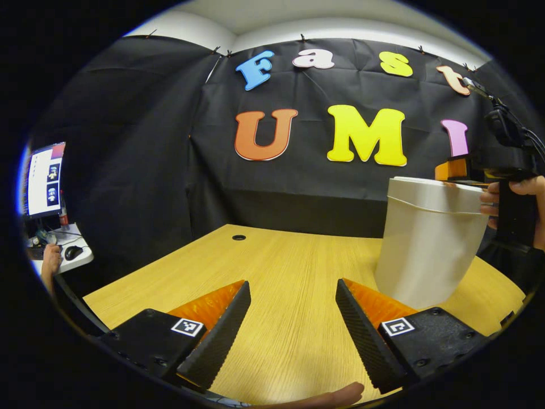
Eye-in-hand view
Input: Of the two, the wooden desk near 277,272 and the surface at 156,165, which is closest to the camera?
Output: The wooden desk near 277,272 is closer to the camera.
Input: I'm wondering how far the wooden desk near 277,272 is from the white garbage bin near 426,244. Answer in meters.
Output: 0.331 meters
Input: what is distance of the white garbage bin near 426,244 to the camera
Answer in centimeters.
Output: Its depth is about 19.7 centimeters.
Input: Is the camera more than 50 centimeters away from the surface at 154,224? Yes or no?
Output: yes
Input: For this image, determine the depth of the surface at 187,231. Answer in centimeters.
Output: About 86.1 centimeters.
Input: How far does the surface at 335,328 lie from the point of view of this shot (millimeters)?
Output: 218 millimeters from the camera.
